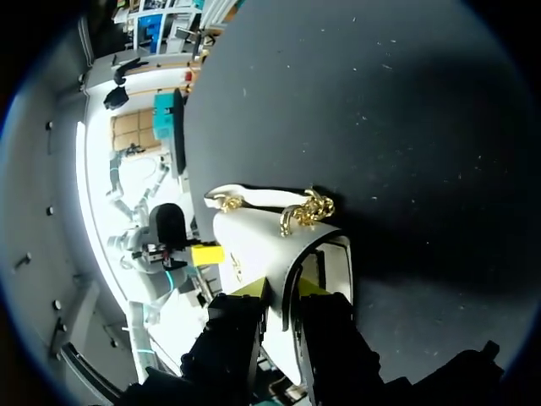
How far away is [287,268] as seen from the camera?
0.302 feet

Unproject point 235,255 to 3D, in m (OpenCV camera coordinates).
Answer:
(-0.043, 0.043, 0.164)

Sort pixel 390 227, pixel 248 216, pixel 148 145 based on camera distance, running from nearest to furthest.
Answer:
pixel 390 227 → pixel 248 216 → pixel 148 145

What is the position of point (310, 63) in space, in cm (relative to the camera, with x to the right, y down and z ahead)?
(2.3, -10.9, 9.9)

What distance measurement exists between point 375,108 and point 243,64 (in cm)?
18.7

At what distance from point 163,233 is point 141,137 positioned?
120.08 inches

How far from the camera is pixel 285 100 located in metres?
0.131

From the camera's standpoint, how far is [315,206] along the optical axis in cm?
11.7

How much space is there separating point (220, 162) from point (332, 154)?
0.232 metres

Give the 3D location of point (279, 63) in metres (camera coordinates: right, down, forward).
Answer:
(-0.001, -0.133, 0.123)

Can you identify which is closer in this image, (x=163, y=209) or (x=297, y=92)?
(x=297, y=92)

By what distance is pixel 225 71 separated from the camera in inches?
8.42

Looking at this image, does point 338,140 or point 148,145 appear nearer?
point 338,140

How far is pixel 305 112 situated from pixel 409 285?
137mm

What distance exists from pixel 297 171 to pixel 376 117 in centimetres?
7.6

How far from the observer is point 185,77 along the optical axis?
7.458 ft

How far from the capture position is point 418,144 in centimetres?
6.4

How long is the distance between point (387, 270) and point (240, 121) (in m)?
0.219

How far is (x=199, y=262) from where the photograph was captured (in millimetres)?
201

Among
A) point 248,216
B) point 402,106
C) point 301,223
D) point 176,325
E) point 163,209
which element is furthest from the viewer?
point 176,325

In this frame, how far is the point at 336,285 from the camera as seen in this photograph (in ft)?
0.378

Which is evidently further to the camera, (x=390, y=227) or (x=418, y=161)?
(x=390, y=227)

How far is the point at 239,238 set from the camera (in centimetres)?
14.9
